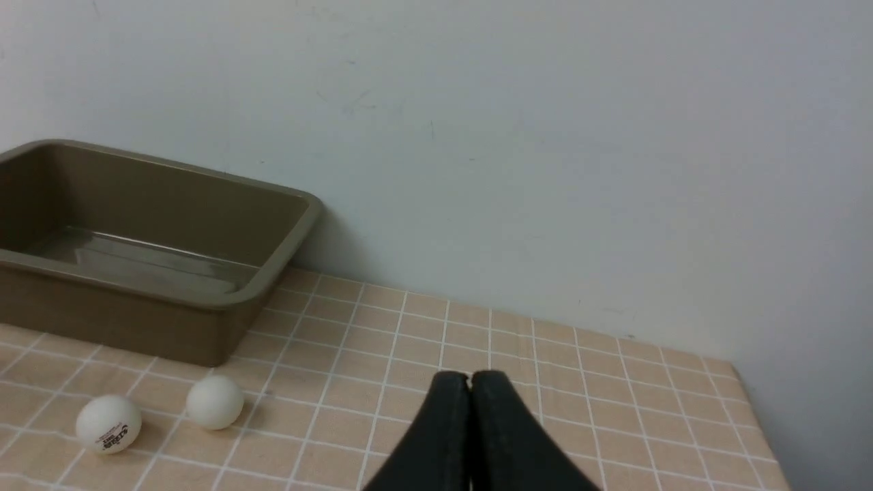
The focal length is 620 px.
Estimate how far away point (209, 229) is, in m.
0.658
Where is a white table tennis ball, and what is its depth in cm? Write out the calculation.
Location: (110, 417)
Edges: (108, 395), (108, 453)
Apparent span = 453 - 395 = 58 px
Real span ~ 3.9 cm
Depth = focal length * real span / apparent span = 620 * 3.9 / 58 = 41.7 cm
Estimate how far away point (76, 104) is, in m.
0.633
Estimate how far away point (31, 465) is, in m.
0.413
